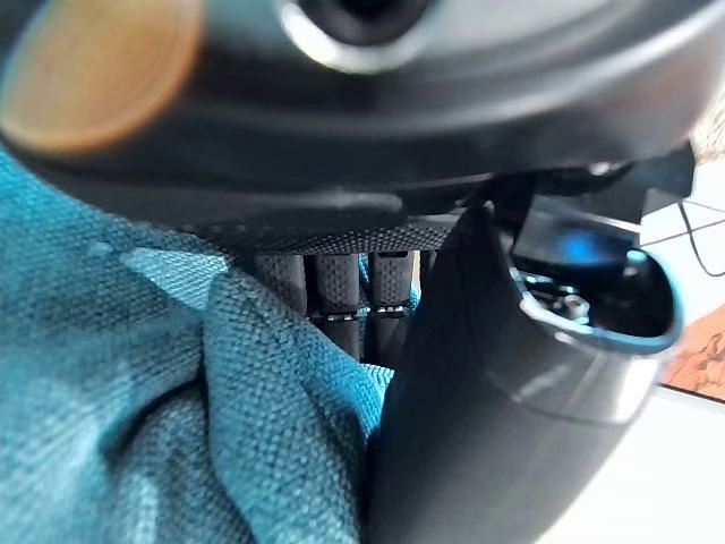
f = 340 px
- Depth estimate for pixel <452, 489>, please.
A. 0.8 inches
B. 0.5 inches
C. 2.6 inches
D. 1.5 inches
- C. 2.6 inches
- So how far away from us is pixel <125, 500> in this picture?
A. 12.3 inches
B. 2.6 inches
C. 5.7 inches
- B. 2.6 inches
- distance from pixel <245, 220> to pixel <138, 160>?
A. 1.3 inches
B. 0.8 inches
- B. 0.8 inches
